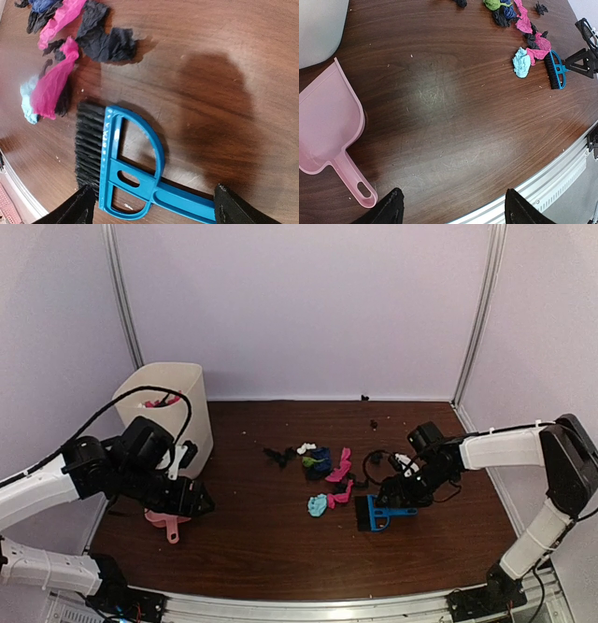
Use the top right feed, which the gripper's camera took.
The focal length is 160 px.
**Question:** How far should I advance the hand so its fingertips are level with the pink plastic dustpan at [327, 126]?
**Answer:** 96 mm

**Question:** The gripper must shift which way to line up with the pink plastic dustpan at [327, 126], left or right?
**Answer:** left

